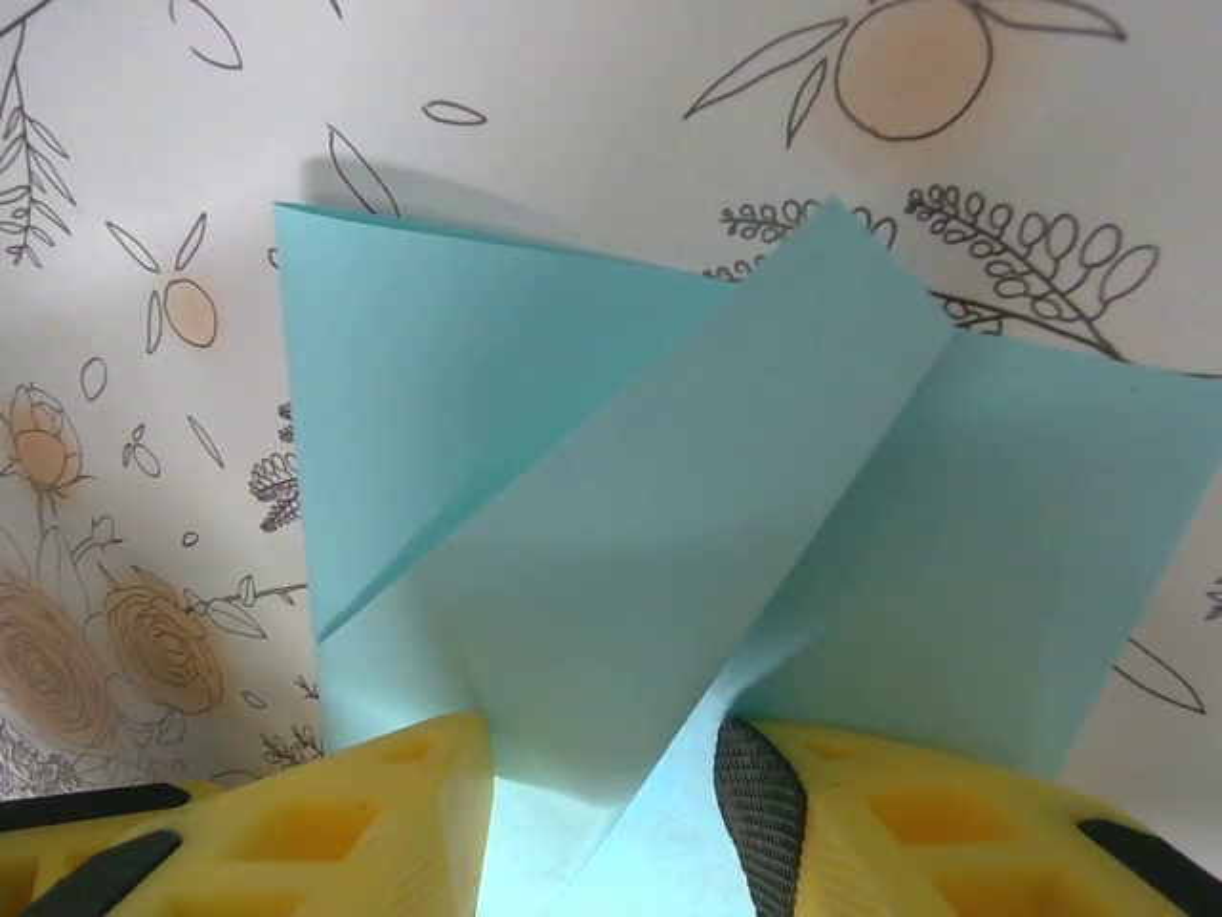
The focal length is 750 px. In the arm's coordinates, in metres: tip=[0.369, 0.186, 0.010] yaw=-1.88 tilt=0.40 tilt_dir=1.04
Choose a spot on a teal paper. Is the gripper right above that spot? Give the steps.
Teal paper: pixel (579, 459)
Where the gripper would land: (626, 740)
Gap right in the picture ~ -0.006 m
Gap up in the picture ~ 0.037 m
Picture right, in the arm's axes = (cos(yaw), sin(yaw)) = (cos(-1.88), sin(-1.88)) = (-0.304, -0.953)
Picture up, in the arm's axes = (-sin(yaw), cos(yaw)) = (0.953, -0.304)
Move = gap right * picture right + gap up * picture up = -0.006 * (-0.304, -0.953) + 0.037 * (0.953, -0.304) = (0.037, -0.006) m
New position = tip + move = (0.369, 0.186) + (0.037, -0.006) = (0.406, 0.180) m
Length of the move = sqrt(0.037**2 + (-0.006)**2) = 0.037 m
Lined up (within 0.02 m)? 0.037 >= 0.02, so no
